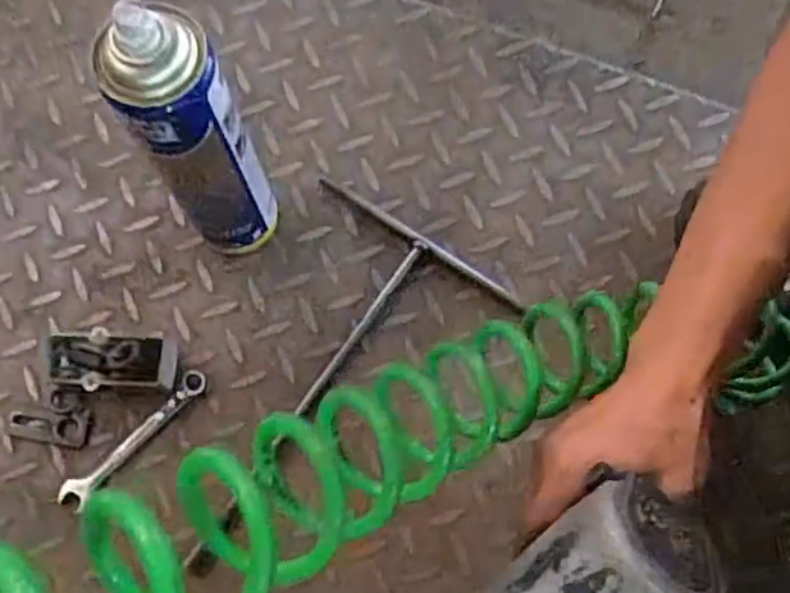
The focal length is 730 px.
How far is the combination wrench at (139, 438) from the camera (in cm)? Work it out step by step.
Edges: (61, 506), (205, 374)
True span across the view ≈ 14.7 cm
Span in the image = √((205 − 61)² + (506 − 374)²) = 195 px
Depth = focal length × true span ÷ span in the image = 730 × 14.7 ÷ 195 = 55.0 cm
